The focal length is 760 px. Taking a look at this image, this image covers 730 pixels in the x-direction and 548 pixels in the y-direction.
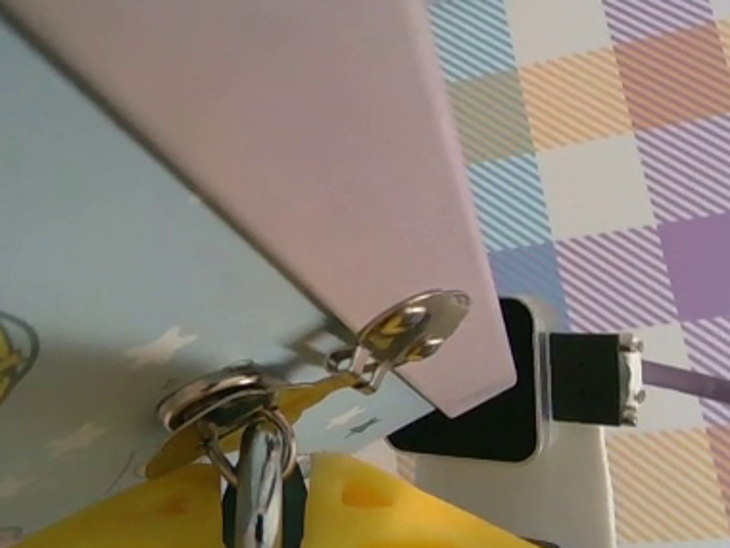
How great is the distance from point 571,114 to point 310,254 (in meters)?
0.716

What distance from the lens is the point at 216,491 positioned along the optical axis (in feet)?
0.266

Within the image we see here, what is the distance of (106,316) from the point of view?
0.061 m

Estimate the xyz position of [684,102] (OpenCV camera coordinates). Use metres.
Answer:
(0.289, -0.157, 0.722)

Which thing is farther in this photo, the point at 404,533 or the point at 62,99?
the point at 404,533

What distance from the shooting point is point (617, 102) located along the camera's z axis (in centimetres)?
73.4

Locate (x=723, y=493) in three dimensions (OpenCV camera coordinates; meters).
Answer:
(0.290, 0.178, 0.675)

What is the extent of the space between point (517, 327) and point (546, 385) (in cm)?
1.6

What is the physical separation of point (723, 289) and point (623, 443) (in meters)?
0.157

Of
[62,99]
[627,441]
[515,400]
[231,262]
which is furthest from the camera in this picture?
[627,441]

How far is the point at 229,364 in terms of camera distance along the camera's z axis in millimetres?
80

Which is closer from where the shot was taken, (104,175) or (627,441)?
(104,175)

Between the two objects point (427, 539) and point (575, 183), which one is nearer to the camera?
point (427, 539)

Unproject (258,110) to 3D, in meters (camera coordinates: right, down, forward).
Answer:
(-0.007, -0.011, 0.050)

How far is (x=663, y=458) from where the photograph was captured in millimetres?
687

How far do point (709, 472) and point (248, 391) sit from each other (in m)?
0.682

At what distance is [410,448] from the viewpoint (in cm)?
20.8

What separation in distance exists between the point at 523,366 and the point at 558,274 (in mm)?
541

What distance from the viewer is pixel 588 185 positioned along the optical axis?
2.392 ft

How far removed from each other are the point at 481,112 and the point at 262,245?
28.44 inches

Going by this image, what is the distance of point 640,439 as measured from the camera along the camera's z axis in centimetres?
69.2

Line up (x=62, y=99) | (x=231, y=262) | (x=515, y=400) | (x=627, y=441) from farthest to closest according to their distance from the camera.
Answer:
1. (x=627, y=441)
2. (x=515, y=400)
3. (x=231, y=262)
4. (x=62, y=99)

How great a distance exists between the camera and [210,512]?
7.6cm
